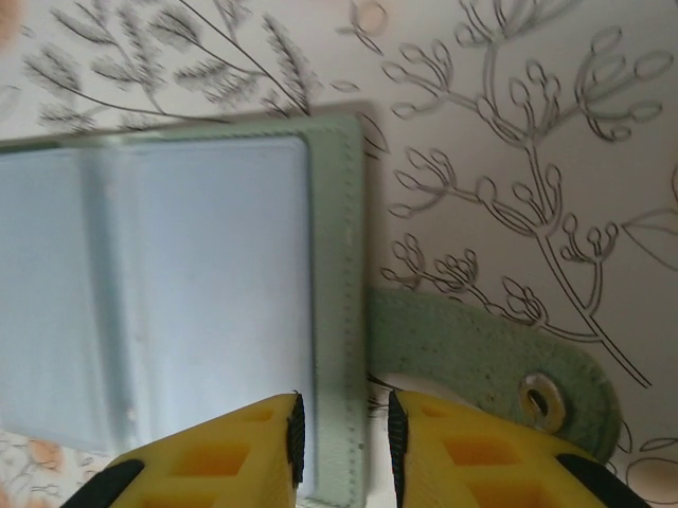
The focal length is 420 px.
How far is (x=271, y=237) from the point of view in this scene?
0.351 feet

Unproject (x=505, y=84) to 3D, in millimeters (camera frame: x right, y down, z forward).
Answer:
(35, -36, 87)

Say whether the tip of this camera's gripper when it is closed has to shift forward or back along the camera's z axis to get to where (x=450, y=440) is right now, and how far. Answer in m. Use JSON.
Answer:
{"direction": "back", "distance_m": 0.024}

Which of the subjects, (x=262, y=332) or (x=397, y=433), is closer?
(x=397, y=433)

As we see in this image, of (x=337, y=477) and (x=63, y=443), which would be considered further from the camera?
(x=63, y=443)

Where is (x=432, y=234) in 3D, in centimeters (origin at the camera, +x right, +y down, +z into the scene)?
(2.1, -0.5, 9.7)

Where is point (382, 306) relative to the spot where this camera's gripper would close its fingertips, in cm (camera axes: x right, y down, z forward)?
(0.9, -2.2, 1.0)

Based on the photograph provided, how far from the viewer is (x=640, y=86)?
7.9 centimetres

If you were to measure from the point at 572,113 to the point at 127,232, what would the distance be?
0.12m

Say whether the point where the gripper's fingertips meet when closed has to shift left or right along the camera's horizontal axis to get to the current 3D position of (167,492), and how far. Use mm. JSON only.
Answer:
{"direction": "left", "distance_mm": 25}

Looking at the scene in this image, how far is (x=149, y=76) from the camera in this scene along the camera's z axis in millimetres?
118

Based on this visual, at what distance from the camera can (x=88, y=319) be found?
131mm

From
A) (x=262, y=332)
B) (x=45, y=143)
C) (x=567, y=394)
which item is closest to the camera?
(x=567, y=394)

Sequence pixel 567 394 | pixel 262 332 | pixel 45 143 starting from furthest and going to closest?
pixel 45 143, pixel 262 332, pixel 567 394

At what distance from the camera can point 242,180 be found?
108 mm

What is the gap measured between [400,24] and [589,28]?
0.125 ft

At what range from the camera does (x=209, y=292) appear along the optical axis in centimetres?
11.5

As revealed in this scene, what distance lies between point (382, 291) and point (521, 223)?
36mm

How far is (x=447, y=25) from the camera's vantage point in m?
0.09

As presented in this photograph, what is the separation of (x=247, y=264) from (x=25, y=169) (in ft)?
0.27

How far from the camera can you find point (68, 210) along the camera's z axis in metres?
0.13

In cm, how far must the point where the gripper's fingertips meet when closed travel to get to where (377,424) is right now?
2.0

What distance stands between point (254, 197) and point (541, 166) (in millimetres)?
68

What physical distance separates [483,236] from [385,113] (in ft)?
0.12

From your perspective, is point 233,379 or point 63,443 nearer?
point 233,379

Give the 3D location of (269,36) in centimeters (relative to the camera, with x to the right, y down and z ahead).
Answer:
(-1.8, -5.5, 10.4)

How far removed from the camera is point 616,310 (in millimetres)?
87
